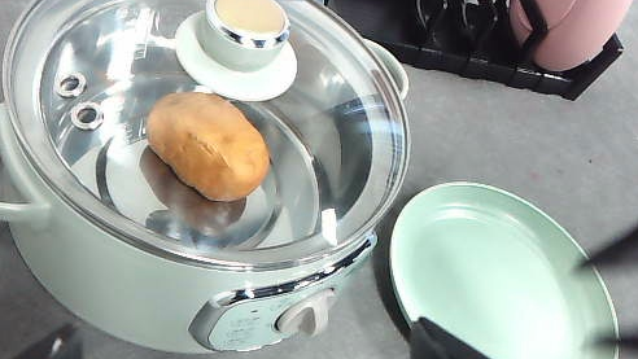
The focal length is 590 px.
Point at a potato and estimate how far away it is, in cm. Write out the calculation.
Pixel: (200, 134)
Opposite edges: (162, 97), (253, 188)
Size in pixels = sqrt((253 - 162)^2 + (188 - 97)^2) = 129 px
Physical size: about 9.0 cm
Depth = focal length * physical size / size in pixels = 590 * 9.0 / 129 = 41.2 cm
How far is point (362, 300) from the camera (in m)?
0.464
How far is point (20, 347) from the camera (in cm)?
37.5
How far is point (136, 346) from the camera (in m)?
0.394
